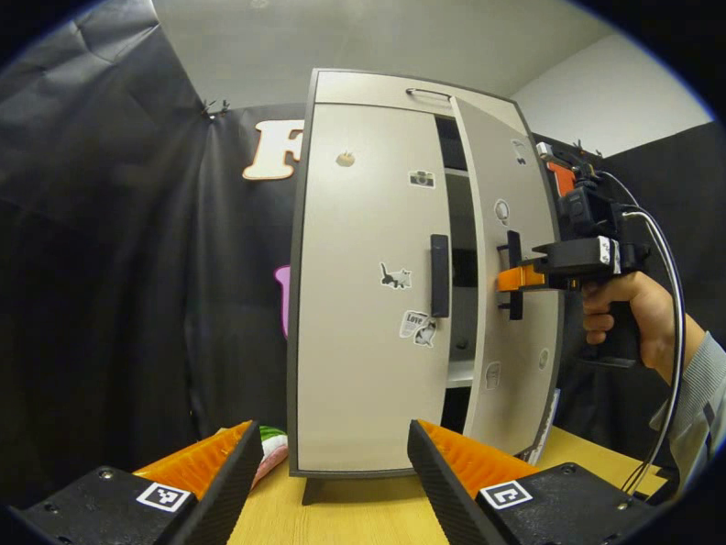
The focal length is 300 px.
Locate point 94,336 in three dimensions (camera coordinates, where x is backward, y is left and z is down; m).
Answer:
(-0.376, 0.515, 0.128)

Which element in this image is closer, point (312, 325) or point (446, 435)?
point (446, 435)

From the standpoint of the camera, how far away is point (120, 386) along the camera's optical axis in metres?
0.431

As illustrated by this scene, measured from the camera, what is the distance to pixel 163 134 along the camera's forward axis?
581 millimetres

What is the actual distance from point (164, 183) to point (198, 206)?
0.204 metres

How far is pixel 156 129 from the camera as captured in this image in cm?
53.6

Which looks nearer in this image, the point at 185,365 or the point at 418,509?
the point at 418,509

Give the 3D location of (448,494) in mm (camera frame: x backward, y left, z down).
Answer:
(-72, -34, 88)

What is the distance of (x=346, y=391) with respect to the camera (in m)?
0.428

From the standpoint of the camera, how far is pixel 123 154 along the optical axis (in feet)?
1.402

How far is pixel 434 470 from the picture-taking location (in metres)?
0.092

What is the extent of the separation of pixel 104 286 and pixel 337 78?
71.5cm

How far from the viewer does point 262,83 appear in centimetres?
99.0

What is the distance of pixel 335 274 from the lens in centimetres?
44.6

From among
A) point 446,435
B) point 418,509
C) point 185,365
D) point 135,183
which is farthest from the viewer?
point 185,365

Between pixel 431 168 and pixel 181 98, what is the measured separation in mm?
781

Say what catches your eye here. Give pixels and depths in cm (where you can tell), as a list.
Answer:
- shoe cabinet [379, 272]: 45.6 cm
- counter [335, 539]

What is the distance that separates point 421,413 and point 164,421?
27.19 inches
